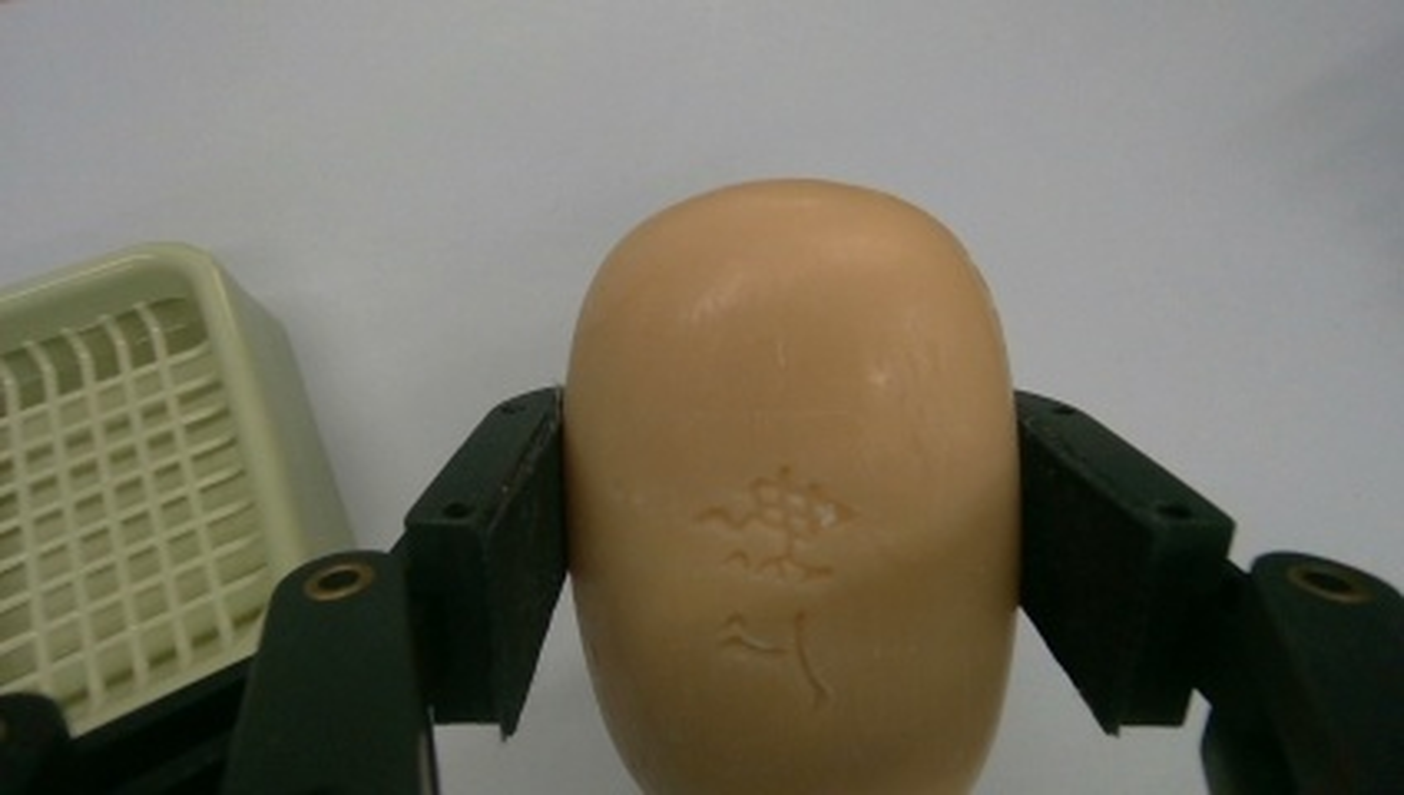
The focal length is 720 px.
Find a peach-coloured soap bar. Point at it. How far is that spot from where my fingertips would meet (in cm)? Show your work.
Where the fingertips would meet: at (763, 445), depth ≈ 11.4 cm
Peach-coloured soap bar: at (793, 455), depth ≈ 7.6 cm
Forward = object depth - fingertip depth = 7.6 - 11.4 = -3.8 cm
Right of the fingertips ≈ 0.0 cm
Down from the fingertips ≈ -0.1 cm
Straight-line distance = sqrt(forward^2 + right^2 + down^2) = sqrt((-3.8)^2 + 0.0^2 + (-0.1)^2) = 3.8 cm
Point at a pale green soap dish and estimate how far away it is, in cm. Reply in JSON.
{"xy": [173, 505], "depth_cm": 17.1}
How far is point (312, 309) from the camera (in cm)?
21.6
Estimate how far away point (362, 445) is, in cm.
19.7
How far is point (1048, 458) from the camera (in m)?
0.082
